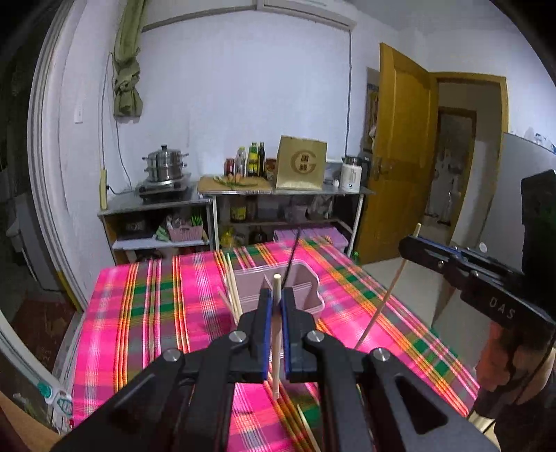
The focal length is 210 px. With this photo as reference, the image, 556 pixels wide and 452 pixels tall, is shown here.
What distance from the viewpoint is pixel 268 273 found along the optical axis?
14.75 inches

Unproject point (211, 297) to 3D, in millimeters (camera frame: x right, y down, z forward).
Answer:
(-150, 139, 478)

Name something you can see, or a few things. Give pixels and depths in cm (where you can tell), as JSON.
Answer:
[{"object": "plaid tablecloth", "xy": [139, 313], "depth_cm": 39.7}, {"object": "kettle", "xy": [351, 174], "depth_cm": 132.5}, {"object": "pink utensil holder", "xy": [309, 296], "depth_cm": 36.9}, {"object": "brown box", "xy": [301, 163], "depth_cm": 121.4}, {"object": "steamer pot", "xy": [166, 163], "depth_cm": 112.1}, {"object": "pale wooden chopstick", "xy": [276, 348]}]

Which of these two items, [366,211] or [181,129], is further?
[366,211]

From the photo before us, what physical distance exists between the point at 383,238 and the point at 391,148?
81.5 cm

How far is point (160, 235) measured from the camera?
1213 millimetres

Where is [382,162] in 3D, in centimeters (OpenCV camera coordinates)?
(82.1, -58.2, 140.8)

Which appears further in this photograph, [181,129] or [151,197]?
[181,129]

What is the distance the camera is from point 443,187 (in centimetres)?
292.8

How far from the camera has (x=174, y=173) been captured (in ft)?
3.90

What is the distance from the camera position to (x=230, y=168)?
151.9cm

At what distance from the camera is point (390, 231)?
69.97 inches

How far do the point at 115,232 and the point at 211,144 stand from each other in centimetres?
92.8

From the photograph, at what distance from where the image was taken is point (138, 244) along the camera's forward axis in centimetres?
117.4

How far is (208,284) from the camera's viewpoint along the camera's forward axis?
1.702 feet

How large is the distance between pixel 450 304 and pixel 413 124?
143.8cm

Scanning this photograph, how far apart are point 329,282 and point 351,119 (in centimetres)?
162.7

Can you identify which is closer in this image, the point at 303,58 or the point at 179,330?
the point at 179,330
